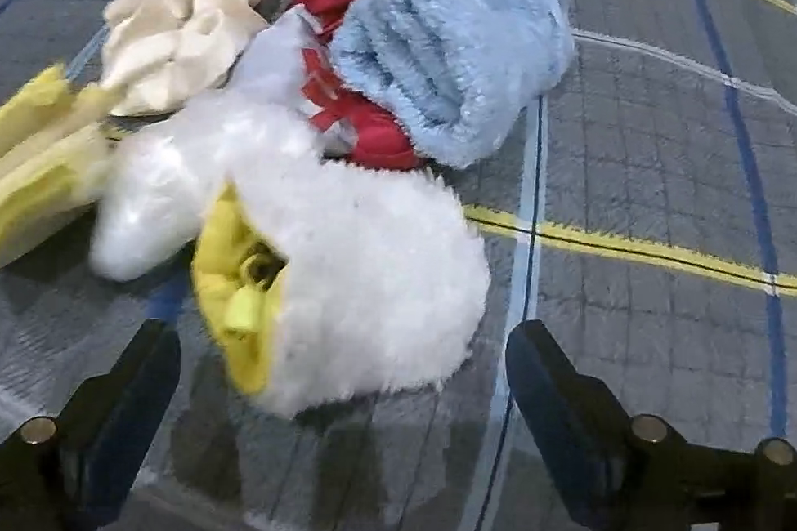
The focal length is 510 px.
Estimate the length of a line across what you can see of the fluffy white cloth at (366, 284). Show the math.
Real span ≈ 5.7 cm
Edge pixels: (354, 166), (377, 391)
Apparent span = sqrt((377 - 354)^2 + (391 - 166)^2) = 226 px
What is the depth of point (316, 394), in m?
0.104
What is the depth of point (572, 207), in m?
0.160
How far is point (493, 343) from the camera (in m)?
0.136
